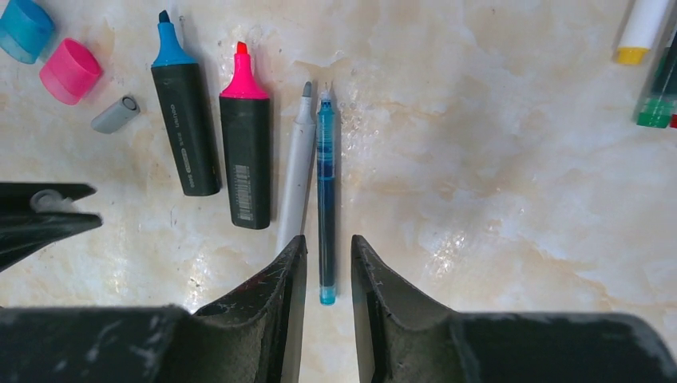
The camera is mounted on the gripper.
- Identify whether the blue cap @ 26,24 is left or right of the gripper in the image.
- left
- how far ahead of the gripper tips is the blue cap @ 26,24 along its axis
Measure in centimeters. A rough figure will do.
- 13 cm
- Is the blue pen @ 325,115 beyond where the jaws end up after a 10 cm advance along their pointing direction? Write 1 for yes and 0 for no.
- 0
